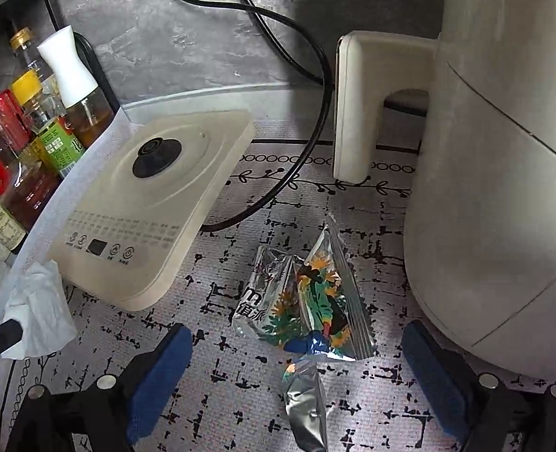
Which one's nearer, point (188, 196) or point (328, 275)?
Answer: Point (328, 275)
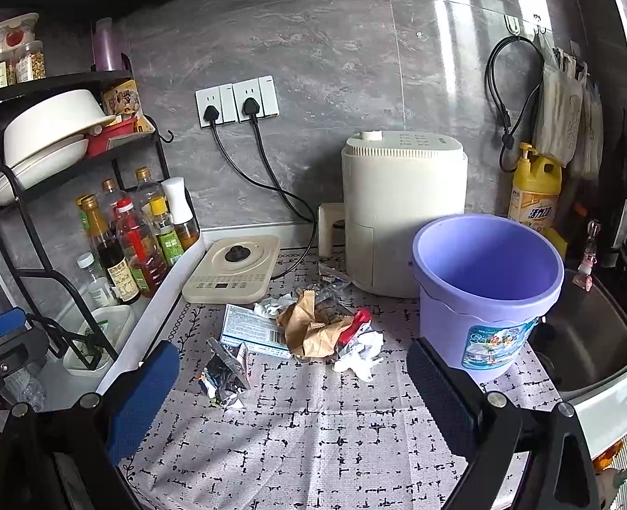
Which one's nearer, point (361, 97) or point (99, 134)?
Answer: Point (99, 134)
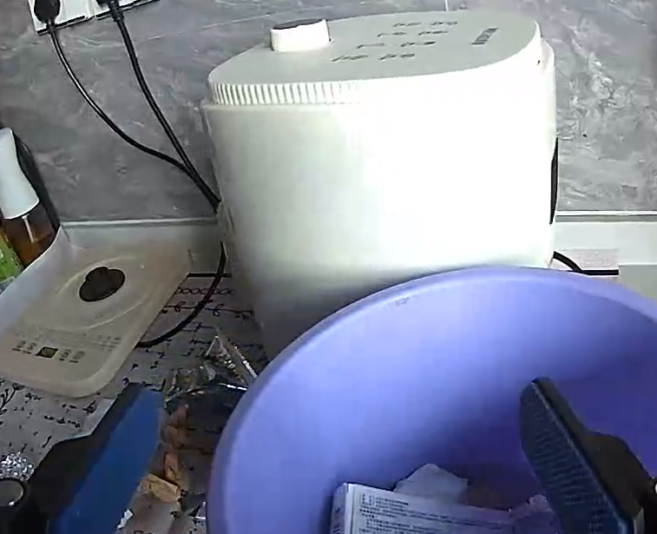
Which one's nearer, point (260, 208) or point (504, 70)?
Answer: Point (504, 70)
